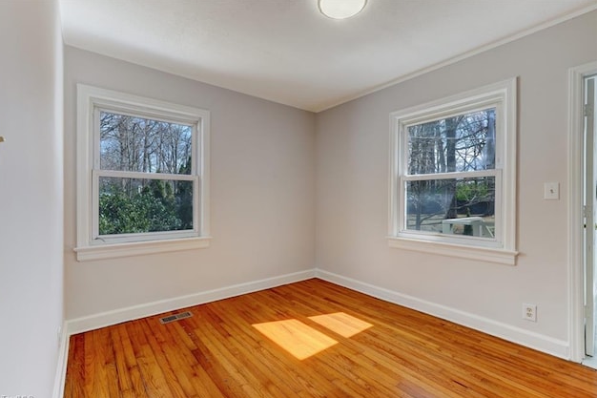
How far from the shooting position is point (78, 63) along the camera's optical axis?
2.58 metres

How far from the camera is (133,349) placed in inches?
90.2

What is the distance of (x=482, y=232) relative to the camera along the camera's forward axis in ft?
8.87

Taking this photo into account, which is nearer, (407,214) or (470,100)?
(470,100)

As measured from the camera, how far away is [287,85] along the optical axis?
341cm

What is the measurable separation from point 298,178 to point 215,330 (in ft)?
7.42

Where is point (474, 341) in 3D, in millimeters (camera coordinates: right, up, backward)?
(1437, -1162, -2431)

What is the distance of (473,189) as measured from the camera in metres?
2.77

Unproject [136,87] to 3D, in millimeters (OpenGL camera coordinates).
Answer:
(-1562, 1077, -2873)

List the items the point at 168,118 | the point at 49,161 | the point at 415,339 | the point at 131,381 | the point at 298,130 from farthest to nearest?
the point at 298,130 → the point at 168,118 → the point at 415,339 → the point at 131,381 → the point at 49,161

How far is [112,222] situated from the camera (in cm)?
281

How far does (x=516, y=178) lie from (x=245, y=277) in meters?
2.94

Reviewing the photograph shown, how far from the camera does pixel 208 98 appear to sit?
3.34 meters

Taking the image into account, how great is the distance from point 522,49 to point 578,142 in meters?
0.86

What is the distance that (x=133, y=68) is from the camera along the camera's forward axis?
286 cm

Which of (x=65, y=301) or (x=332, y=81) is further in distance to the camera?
(x=332, y=81)

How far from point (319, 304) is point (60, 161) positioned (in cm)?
267

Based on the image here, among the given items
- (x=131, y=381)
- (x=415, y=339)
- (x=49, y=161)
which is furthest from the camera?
(x=415, y=339)

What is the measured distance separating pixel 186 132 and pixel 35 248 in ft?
7.58

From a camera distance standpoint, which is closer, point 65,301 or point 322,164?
point 65,301

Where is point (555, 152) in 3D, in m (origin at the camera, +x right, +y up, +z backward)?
(1.90, 0.35, -2.21)

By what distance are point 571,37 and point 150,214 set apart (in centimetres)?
383

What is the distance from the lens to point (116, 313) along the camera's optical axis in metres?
2.75
